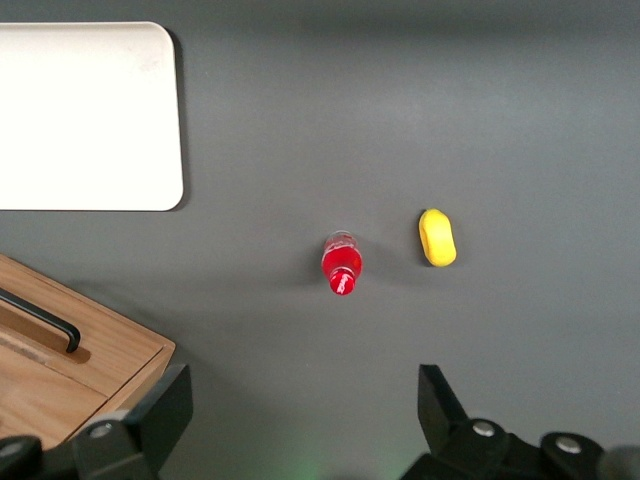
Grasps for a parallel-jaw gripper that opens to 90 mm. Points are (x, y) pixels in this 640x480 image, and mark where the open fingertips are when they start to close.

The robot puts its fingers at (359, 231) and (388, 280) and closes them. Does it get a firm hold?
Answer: No

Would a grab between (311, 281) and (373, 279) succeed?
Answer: Yes

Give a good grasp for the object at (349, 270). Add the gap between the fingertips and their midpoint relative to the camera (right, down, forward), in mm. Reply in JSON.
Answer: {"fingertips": [[313, 287], [364, 254]], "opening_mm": 73, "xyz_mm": [17, 36, 460]}

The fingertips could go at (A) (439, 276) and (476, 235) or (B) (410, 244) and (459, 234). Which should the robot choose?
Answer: B

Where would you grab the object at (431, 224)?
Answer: [[414, 240], [454, 232]]

